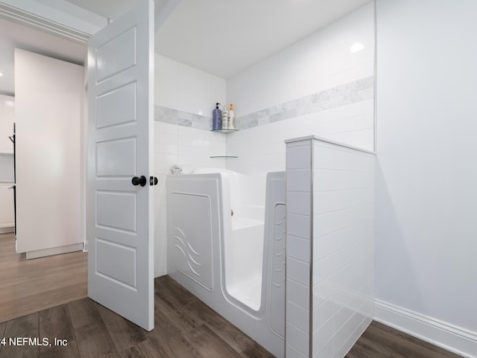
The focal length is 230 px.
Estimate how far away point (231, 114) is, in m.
2.387
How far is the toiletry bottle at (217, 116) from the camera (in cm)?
238.3
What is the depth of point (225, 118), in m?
2.377
